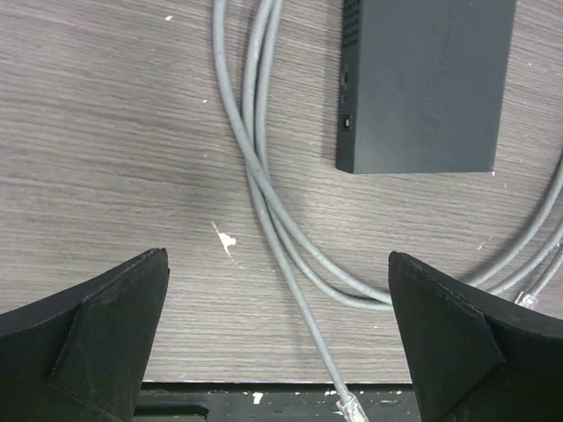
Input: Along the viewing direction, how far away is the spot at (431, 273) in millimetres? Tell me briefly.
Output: About 113mm.
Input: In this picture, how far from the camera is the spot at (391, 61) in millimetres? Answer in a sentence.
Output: I'd say 210mm.
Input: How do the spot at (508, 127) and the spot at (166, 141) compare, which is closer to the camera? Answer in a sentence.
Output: That would be the spot at (166, 141).
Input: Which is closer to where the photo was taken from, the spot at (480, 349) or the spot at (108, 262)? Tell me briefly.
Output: Closer: the spot at (480, 349)
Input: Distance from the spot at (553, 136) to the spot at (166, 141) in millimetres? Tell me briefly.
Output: Roughly 276mm.
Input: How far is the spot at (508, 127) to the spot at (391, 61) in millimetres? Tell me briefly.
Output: Straight line: 118mm.
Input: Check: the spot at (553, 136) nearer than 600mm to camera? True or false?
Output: True
